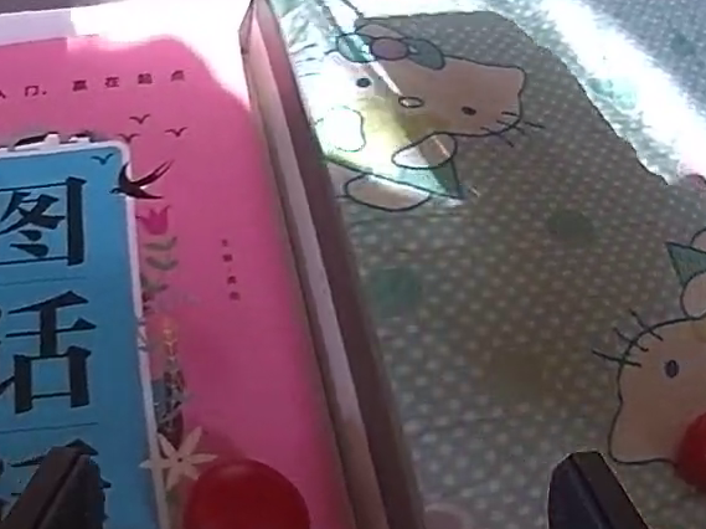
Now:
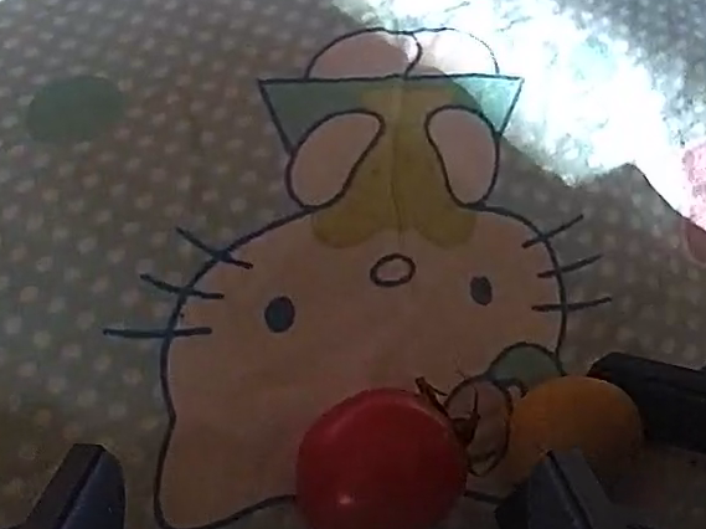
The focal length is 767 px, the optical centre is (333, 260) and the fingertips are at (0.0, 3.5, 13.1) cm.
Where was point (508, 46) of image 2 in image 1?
out of view
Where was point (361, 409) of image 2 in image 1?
out of view
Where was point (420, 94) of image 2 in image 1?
out of view
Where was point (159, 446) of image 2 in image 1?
[613, 416]
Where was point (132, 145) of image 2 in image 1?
[604, 258]
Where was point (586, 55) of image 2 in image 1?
out of view
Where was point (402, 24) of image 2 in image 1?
out of view
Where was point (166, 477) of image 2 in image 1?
[615, 433]
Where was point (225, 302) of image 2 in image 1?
[649, 353]
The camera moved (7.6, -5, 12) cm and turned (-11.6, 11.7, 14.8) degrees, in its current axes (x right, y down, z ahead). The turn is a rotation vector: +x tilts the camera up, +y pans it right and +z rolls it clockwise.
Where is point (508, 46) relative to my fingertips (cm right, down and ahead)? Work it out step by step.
Same point in image 1: out of view, so can't triangulate
Depth ≈ 18.9 cm
Right of the camera ≈ 4.5 cm
Down from the camera ≈ -5.5 cm
From the fingertips = (right, down, depth) − fingertips = (4.5, -5.5, 18.9) − (0.0, 3.5, 13.1) = (4.5, -9.0, 5.8) cm
Between the fingers? no
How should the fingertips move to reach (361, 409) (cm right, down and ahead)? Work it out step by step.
Same point in image 1: out of view, so can't triangulate
Depth ≈ 12.3 cm
Right of the camera = (x − centre x) × depth ÷ focal length = (361 − 333) × 12.3 ÷ 767 = 0.4 cm
Down from the camera = (y − centre y) × depth ÷ focal length = (409 − 260) × 12.3 ÷ 767 = 2.4 cm
From the fingertips = (right, down, depth) − fingertips = (0.4, 2.4, 12.3) − (0.0, 3.5, 13.1) = (0.4, -1.1, -0.8) cm
Between the fingers? maybe
